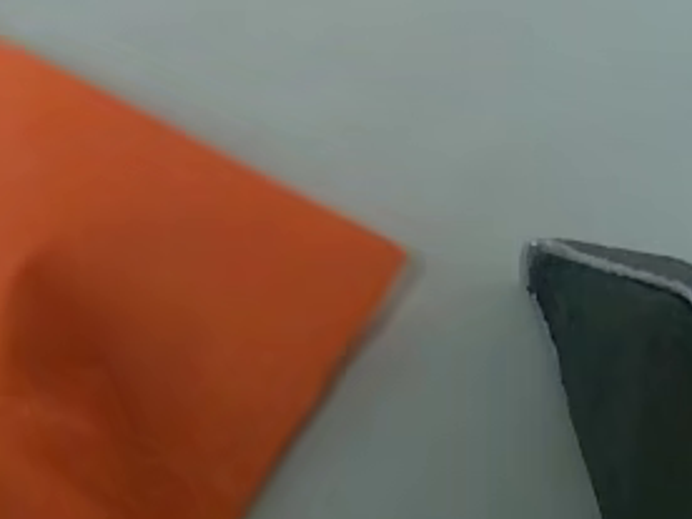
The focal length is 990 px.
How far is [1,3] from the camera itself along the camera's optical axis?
12.8 cm

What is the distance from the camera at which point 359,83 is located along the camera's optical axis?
0.386 ft

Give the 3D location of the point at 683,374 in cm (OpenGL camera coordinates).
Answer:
(2.5, -0.8, -8.1)

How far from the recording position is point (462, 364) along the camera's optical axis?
10.6cm

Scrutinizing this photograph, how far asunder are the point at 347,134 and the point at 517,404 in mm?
35

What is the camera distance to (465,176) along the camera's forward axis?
112 millimetres

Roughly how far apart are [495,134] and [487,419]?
0.102 feet

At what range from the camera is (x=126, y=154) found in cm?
11.5

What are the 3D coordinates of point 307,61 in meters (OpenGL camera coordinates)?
(-0.005, 0.024, -0.120)

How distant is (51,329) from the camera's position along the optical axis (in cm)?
10.5

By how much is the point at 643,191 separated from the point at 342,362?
36mm

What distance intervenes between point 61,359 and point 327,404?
0.028m

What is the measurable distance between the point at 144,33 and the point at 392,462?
2.44 inches

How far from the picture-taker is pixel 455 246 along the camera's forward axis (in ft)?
0.361

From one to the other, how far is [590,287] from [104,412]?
0.164 ft

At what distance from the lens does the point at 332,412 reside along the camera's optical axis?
101 millimetres

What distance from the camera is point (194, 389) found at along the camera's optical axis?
10.1 centimetres

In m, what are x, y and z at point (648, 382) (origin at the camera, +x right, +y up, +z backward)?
(0.024, -0.010, -0.087)
